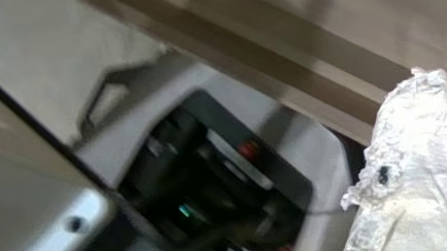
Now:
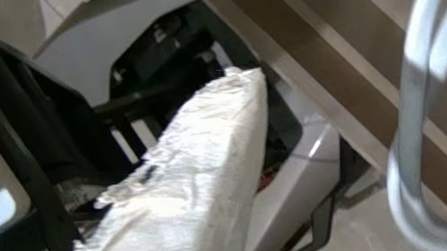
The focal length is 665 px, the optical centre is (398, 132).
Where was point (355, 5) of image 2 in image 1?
[337, 45]
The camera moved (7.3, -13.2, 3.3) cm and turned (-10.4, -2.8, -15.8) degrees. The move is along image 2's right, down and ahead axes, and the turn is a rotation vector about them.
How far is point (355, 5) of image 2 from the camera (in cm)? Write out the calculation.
Match in image 1: (337, 45)
Lens distortion: small
Without the rotation = (337, 45) rotated by (10.4, 2.8, 15.8) degrees = (411, -90)
Parallax in y = -90 - 5 = -95 px
Pixels from centre = -90 - 132 = -222 px
Depth = (focal length * move down - pixels from centre * move ahead) / parallax = (665 * (-13.2) - (-222) * 3.3) / (-95) = (-8778 - (-732.6)) / (-95) = -8045.4 / (-95) = 84.7 cm
